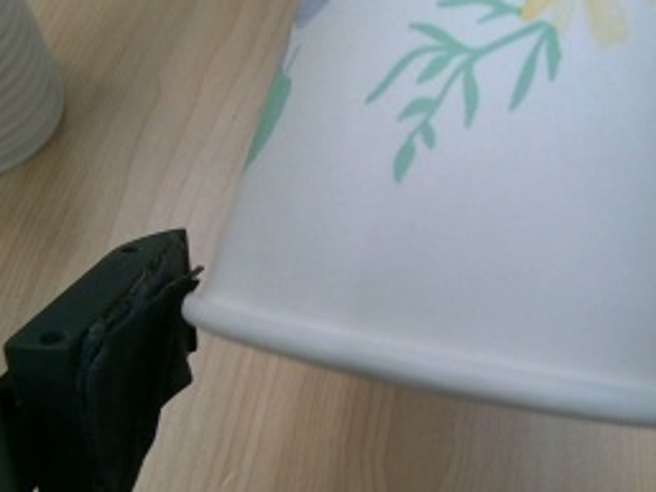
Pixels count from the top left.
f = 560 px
The range from the camera to point (x=75, y=327) is 62 mm.
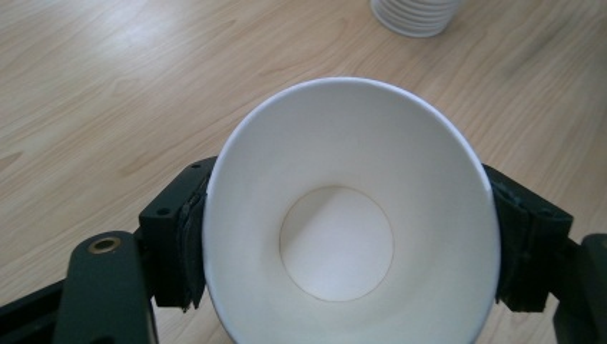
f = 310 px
The range from the camera to point (x=453, y=63) is 258 mm.
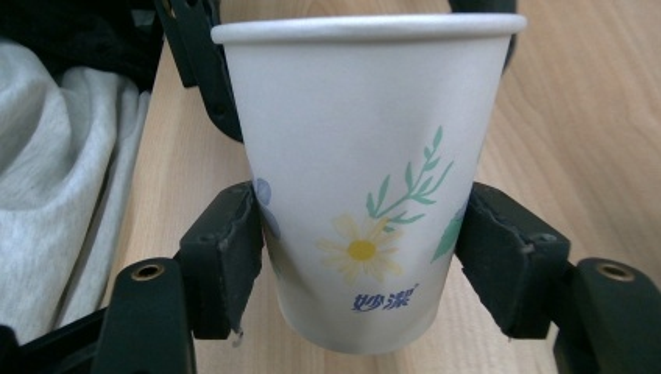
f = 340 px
The range from the camera to point (x=509, y=109) is 210 mm.
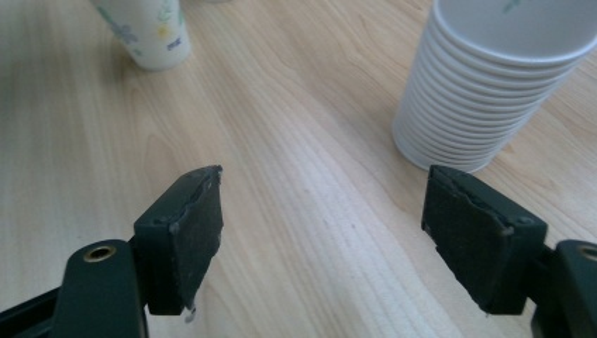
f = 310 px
The range from the camera to point (x=385, y=264) is 180 mm.
